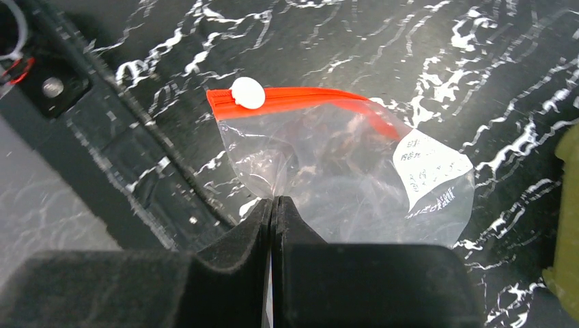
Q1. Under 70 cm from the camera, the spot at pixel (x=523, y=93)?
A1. Yep

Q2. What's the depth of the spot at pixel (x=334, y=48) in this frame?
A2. About 30.7 cm

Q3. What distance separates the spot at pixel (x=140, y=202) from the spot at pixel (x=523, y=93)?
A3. About 43.5 cm

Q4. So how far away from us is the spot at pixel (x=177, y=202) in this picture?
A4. About 34.1 cm

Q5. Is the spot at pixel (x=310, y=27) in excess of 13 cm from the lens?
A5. Yep

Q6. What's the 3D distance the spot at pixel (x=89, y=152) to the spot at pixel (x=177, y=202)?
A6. About 11.5 cm

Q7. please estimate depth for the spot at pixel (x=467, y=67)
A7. About 30.4 cm

